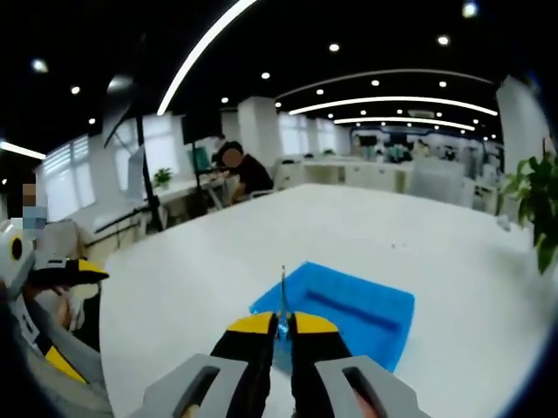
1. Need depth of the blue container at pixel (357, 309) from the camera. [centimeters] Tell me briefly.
The distance between the lens and the blue container at pixel (357, 309) is 22.7 centimeters.
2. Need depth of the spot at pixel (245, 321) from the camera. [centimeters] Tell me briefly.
The distance between the lens and the spot at pixel (245, 321) is 8.6 centimeters.
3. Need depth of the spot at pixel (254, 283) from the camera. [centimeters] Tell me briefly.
The distance between the lens and the spot at pixel (254, 283) is 32.2 centimeters.
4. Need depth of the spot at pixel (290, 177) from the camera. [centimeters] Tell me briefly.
The distance between the lens and the spot at pixel (290, 177) is 325.5 centimeters.
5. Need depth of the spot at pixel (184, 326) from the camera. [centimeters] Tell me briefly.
The distance between the lens and the spot at pixel (184, 326) is 22.2 centimeters.
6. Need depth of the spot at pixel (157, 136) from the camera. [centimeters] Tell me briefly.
The distance between the lens and the spot at pixel (157, 136) is 303.1 centimeters.
